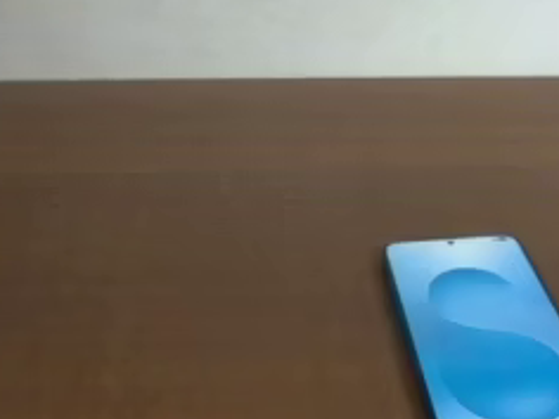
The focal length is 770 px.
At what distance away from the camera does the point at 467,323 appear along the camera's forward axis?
14.32 inches

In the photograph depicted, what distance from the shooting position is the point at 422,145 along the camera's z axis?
529 mm

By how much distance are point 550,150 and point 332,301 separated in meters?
0.22

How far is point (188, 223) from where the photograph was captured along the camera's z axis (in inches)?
17.74

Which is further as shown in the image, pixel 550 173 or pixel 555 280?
pixel 550 173

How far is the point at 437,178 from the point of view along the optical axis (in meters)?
0.49

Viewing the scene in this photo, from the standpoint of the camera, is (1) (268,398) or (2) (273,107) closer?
(1) (268,398)

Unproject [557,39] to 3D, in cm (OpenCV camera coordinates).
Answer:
(22.5, -13.8, 60.9)

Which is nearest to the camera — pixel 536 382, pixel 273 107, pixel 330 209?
pixel 536 382

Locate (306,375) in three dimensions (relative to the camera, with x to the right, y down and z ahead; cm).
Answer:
(1.3, 7.4, 34.6)

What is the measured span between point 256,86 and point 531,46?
225mm

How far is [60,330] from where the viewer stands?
0.38 metres

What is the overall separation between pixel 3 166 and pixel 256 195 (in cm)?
17.2

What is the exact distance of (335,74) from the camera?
2.053 ft

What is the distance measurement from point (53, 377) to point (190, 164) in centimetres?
19.8

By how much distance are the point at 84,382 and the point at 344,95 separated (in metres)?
0.33

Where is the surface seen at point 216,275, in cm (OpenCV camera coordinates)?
(-3.2, 3.4, 40.8)

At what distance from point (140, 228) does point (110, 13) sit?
228 mm

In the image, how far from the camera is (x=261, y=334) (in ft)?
1.21

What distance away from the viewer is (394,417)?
32.5 centimetres

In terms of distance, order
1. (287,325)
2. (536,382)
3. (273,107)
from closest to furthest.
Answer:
(536,382)
(287,325)
(273,107)

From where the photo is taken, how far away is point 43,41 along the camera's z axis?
61.1cm
